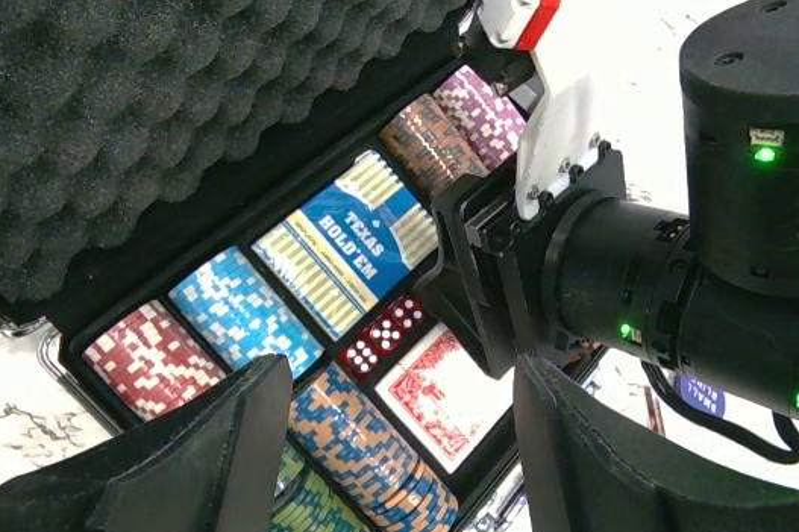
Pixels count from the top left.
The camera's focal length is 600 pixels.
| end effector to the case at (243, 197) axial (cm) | 14.0 |
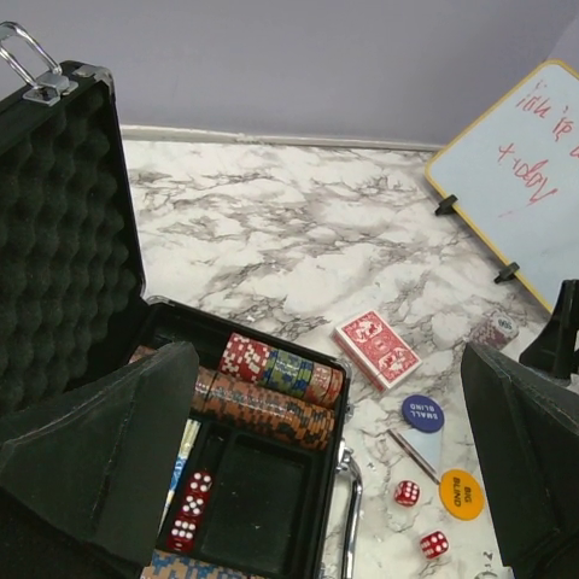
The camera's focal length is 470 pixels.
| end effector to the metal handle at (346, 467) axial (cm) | 6.7 |
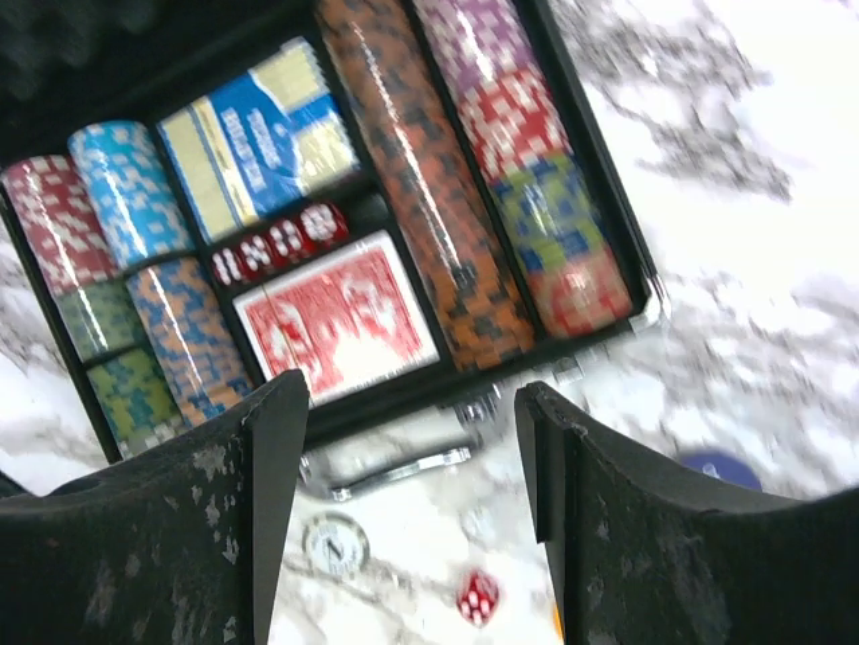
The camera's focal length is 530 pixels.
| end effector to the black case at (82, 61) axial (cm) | 17.8 |
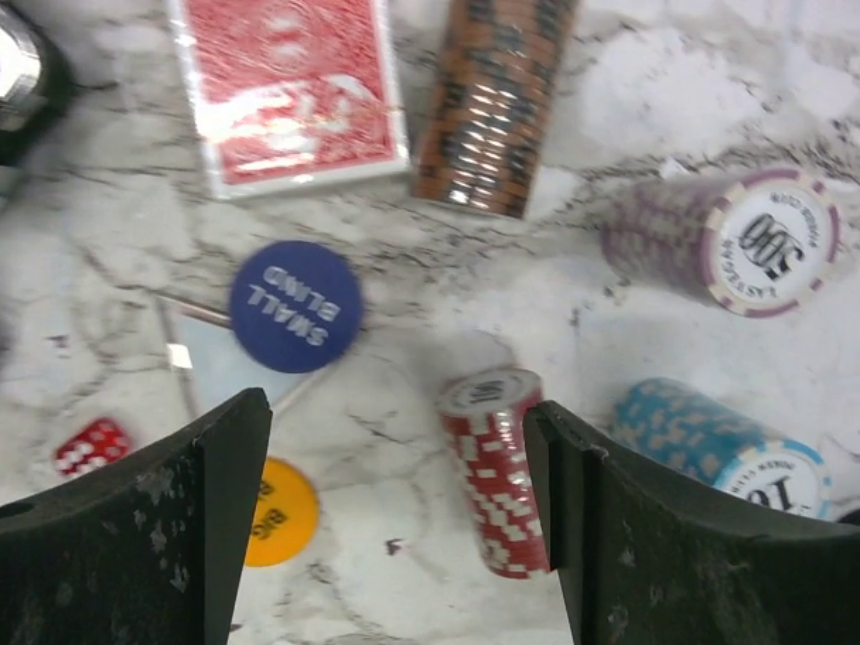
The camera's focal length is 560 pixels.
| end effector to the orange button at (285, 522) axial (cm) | 0.9 |
